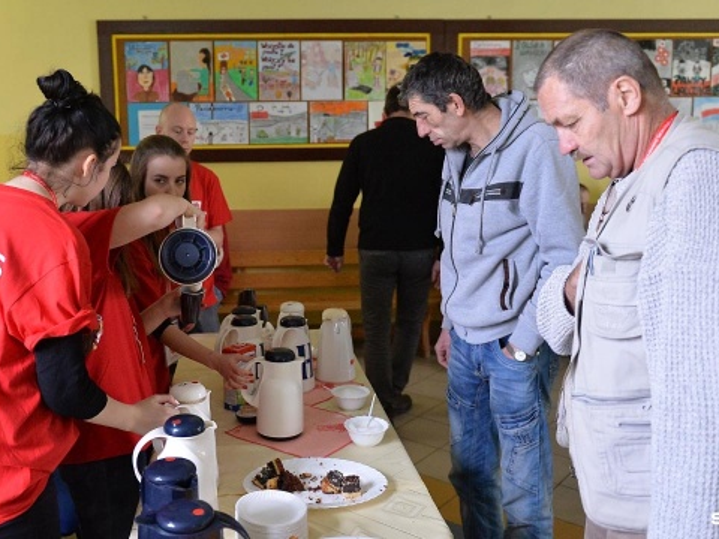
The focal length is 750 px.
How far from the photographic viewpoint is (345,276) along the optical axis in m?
4.84

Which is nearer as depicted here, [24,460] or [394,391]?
[24,460]

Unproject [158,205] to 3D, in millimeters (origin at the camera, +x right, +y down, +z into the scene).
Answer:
(-423, -134, 1570)

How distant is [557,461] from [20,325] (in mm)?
2583

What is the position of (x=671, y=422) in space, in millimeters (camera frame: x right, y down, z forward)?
(413, 203, 1002)

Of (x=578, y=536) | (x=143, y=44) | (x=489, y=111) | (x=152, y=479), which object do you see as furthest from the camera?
(x=143, y=44)

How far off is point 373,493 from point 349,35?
3.69 metres

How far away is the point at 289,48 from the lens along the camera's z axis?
464 cm

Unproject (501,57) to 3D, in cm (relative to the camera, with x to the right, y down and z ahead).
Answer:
(90, -135, 480)

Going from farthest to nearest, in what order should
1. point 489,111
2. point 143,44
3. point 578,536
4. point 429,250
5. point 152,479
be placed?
point 143,44 > point 429,250 > point 578,536 > point 489,111 > point 152,479

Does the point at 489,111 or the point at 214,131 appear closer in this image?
the point at 489,111

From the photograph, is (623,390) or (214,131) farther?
(214,131)

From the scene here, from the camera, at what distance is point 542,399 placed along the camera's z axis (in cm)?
205

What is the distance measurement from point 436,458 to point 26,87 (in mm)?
3314

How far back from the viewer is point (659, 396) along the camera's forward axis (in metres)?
1.01

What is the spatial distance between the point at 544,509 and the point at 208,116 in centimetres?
340

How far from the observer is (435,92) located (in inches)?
79.4

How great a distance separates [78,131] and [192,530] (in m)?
0.78

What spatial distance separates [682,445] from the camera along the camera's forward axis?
99cm

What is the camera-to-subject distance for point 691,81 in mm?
4934

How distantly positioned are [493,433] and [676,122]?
4.00ft

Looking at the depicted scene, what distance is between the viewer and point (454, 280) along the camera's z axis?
2.13m

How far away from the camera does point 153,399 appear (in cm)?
151
